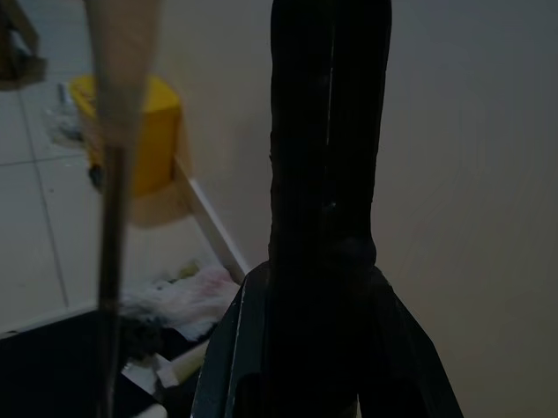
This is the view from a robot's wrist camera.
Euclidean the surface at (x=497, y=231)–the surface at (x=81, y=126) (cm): 92.2
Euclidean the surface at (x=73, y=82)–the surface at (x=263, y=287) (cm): 98.0
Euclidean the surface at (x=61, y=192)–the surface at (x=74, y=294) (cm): 31.5
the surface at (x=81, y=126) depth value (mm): 887
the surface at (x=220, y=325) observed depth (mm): 74
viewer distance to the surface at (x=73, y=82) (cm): 86.1
